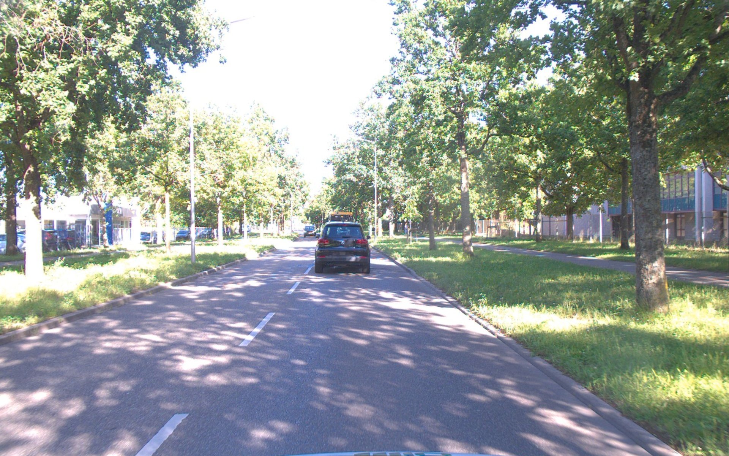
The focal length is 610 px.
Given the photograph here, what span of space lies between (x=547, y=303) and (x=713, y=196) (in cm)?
4966

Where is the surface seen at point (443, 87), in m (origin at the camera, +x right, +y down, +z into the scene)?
(2.61, -4.64, 21.86)

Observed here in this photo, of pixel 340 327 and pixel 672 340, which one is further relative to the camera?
pixel 340 327

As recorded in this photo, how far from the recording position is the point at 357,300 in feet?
42.0

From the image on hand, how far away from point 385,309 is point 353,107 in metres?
46.4

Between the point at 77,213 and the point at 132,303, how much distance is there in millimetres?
61333

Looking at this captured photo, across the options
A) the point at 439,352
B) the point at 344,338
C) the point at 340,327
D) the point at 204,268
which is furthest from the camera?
the point at 204,268

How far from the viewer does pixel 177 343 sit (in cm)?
817

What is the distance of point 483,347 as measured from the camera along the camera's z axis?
797 centimetres

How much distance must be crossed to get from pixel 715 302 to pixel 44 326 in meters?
10.9

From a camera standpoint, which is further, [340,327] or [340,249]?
[340,249]

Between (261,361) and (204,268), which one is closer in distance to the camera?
(261,361)

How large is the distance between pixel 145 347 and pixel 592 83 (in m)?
7.55

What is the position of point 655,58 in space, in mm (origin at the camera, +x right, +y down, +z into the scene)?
(4132, -2285, 8879)

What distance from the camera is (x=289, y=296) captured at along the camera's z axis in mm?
13315

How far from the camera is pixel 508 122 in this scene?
25.8 m

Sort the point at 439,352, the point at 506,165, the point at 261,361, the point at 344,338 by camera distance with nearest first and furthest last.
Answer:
the point at 261,361 < the point at 439,352 < the point at 344,338 < the point at 506,165

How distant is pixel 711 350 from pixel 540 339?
1880mm

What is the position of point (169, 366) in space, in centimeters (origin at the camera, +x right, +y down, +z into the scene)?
(-222, 150, 679)

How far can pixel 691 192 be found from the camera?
6057cm

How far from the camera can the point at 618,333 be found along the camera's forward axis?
7727 mm

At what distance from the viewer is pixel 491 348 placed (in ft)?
25.6

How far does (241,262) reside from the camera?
27.6m
